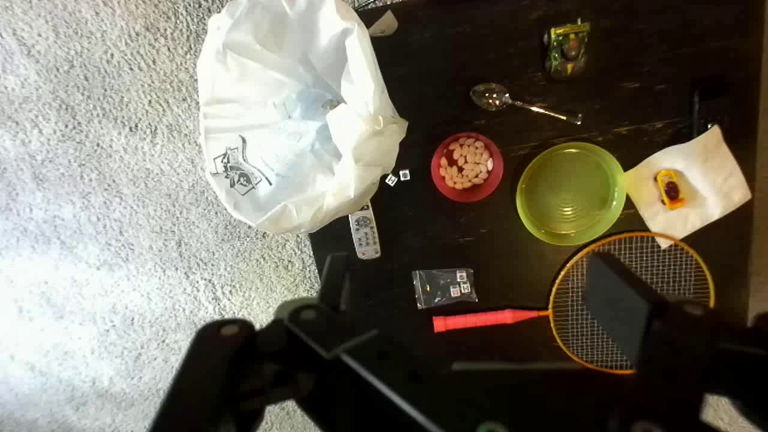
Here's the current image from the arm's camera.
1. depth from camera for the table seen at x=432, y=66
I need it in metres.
0.748 m.
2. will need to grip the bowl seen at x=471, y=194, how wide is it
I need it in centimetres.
12.7 cm.
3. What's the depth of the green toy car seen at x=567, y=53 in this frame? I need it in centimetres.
70.5 cm.
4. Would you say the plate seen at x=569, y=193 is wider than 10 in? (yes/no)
No.
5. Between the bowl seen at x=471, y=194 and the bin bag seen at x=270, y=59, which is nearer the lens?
The bin bag.
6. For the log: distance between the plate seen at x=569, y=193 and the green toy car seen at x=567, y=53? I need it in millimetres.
238 mm.
